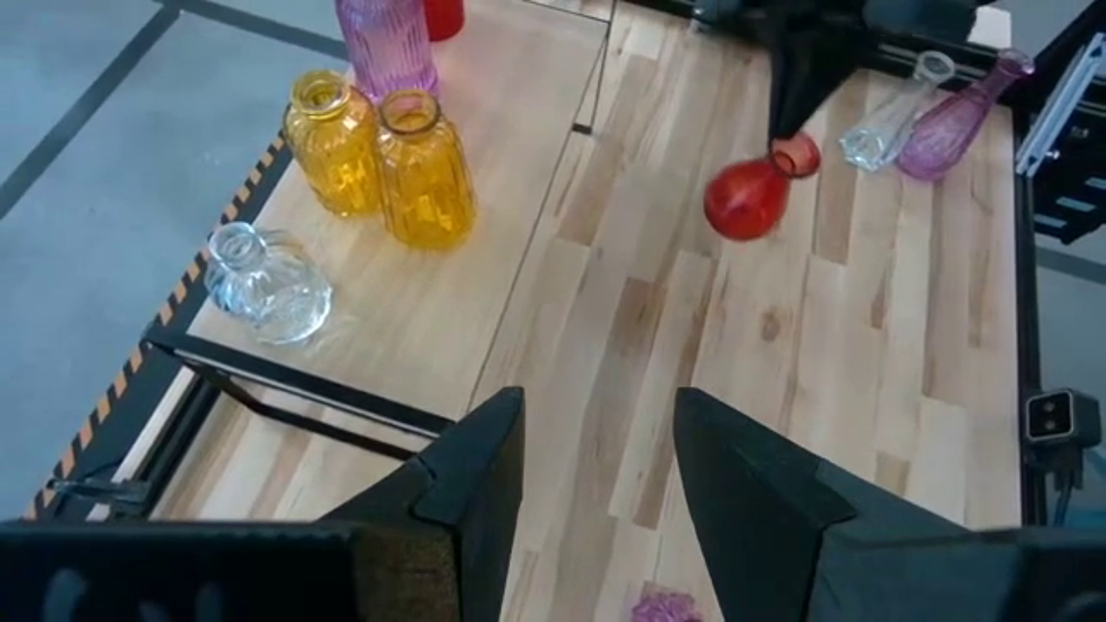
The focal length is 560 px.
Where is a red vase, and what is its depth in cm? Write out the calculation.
Position in the image: (750, 184)
Edges: (716, 230), (807, 139)
Span in pixels = √((807 - 716)² + (230 - 139)²) = 129 px
True span ≈ 9.9 cm
Distance from the camera = focal length × true span / span in pixels = 560 × 9.9 / 129 = 43.0 cm
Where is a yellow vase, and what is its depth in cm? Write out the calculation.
Position in the image: (427, 209)
Edges: (383, 171), (464, 167)
Span in pixels = √((464 - 383)² + (171 - 167)²) = 81 px
True span ≈ 5.0 cm
Distance from the camera = focal length × true span / span in pixels = 560 × 5.0 / 81 = 34.6 cm
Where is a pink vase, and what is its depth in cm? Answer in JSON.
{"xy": [946, 128], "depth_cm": 60.7}
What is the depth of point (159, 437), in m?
0.469
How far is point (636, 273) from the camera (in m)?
0.580
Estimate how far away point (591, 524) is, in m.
0.480
